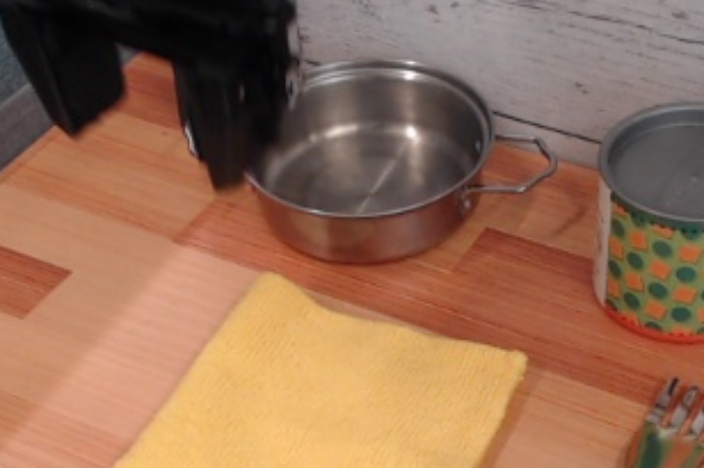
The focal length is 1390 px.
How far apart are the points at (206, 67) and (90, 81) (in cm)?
7.0
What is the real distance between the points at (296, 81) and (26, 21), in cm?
8.0
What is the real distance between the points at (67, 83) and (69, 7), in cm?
2.7
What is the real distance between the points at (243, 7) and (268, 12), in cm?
0.7
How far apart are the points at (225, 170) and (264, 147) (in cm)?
2.3
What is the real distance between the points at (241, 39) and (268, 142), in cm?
5.0
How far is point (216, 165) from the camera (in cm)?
39.4
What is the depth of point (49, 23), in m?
0.39
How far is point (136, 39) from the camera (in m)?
0.38
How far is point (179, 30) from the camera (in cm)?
38.0
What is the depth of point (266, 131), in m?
0.41
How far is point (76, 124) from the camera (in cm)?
42.1
